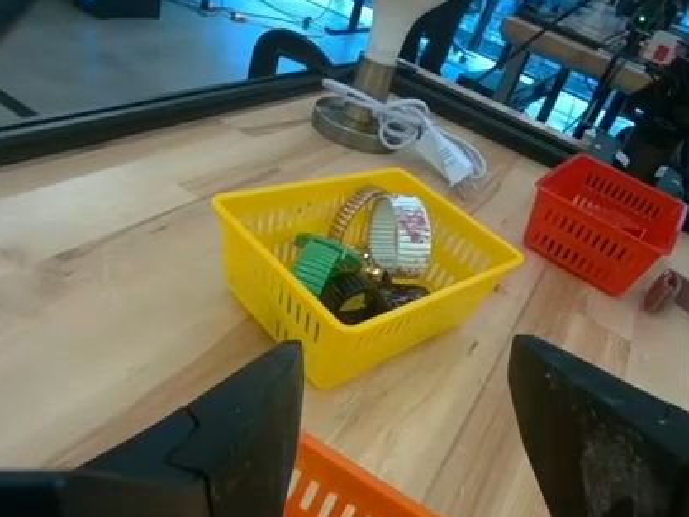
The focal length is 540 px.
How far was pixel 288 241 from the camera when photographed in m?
0.328

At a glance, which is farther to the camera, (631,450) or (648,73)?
(648,73)

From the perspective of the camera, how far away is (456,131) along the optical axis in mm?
667

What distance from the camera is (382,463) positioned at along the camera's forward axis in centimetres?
24.3

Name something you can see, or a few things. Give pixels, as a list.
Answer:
- green tape ring [321,265]
- yellow bin [369,273]
- red bin [605,217]

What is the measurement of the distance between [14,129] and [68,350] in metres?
0.192

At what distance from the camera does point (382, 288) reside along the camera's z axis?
1.060 feet

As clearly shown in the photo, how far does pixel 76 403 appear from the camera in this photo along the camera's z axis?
0.227m

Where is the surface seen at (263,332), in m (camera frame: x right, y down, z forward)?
(-0.043, 0.040, 0.290)

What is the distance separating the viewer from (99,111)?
0.410 m

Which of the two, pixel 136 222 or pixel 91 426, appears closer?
pixel 91 426

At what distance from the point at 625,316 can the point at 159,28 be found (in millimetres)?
3658

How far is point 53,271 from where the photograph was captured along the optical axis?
0.939 feet

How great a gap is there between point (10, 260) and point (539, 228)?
37.0cm

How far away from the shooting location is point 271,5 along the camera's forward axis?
177.01 inches

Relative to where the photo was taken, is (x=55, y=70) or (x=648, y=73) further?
(x=55, y=70)

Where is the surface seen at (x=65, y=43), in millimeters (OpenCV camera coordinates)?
(-1446, -1113, 2832)

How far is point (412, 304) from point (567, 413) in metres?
0.172
